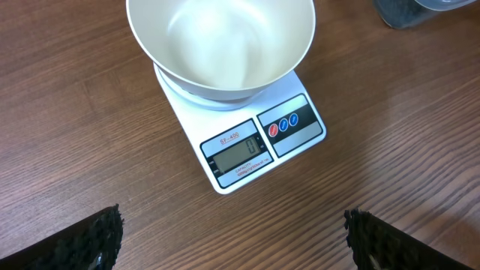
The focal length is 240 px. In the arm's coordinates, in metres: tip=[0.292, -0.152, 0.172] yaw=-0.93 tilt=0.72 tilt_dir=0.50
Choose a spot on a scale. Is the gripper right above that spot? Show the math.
Scale: at (249, 133)
Where the gripper would land: (219, 207)
Offset right in the image ≈ 0.031 m
Offset up in the image ≈ 0.080 m
Image right, in the arm's axes = (cos(yaw), sin(yaw)) = (cos(-0.93), sin(-0.93)) = (0.598, -0.802)
Image up, in the arm's axes = (-sin(yaw), cos(yaw)) = (0.802, 0.598)
Move = offset right × image right + offset up × image up = 0.031 × (0.598, -0.802) + 0.080 × (0.802, 0.598) = (0.083, 0.023) m
New position = tip + move = (0.292, -0.152) + (0.083, 0.023) = (0.375, -0.129) m
Distance to move = √(0.083² + 0.023²) = 0.086 m
Lined up (within 0.02 m)? 0.086 ≥ 0.02, so no
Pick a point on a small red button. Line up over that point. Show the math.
Small red button: at (274, 127)
Where the gripper would land: (219, 207)
Offset right in the image ≈ 0.060 m
Offset up in the image ≈ 0.089 m
Image right, in the arm's axes = (cos(yaw), sin(yaw)) = (cos(-0.93), sin(-0.93)) = (0.598, -0.802)
Image up, in the arm's axes = (-sin(yaw), cos(yaw)) = (0.802, 0.598)
Move = offset right × image right + offset up × image up = 0.060 × (0.598, -0.802) + 0.089 × (0.802, 0.598) = (0.107, 0.005) m
New position = tip + move = (0.292, -0.152) + (0.107, 0.005) = (0.399, -0.147) m
Distance to move = √(0.107² + 0.005²) = 0.107 m
Lined up already (within 0.02 m)? 0.107 ≥ 0.02, so no
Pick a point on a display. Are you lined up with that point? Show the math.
Display: at (245, 149)
Where the gripper would land: (219, 207)
Offset right in the image ≈ 0.027 m
Offset up in the image ≈ 0.062 m
Image right, in the arm's axes = (cos(yaw), sin(yaw)) = (cos(-0.93), sin(-0.93)) = (0.598, -0.802)
Image up, in the arm's axes = (-sin(yaw), cos(yaw)) = (0.802, 0.598)
Move = offset right × image right + offset up × image up = 0.027 × (0.598, -0.802) + 0.062 × (0.802, 0.598) = (0.066, 0.015) m
New position = tip + move = (0.292, -0.152) + (0.066, 0.015) = (0.358, -0.137) m
Distance to move = √(0.066² + 0.015²) = 0.068 m
Lined up (within 0.02 m)? 0.068 ≥ 0.02, so no
